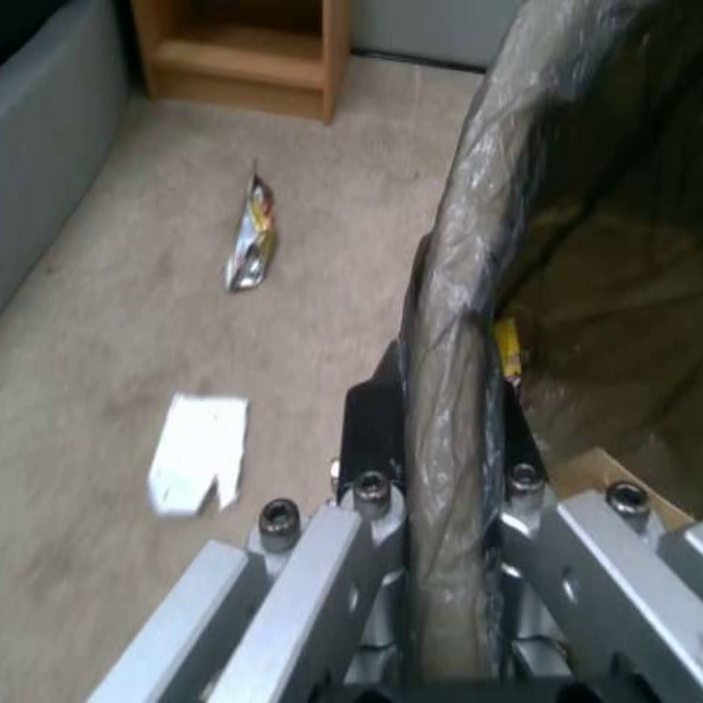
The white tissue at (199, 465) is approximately 10.4 centimetres in width.
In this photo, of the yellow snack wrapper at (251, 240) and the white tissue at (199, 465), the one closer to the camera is the white tissue.
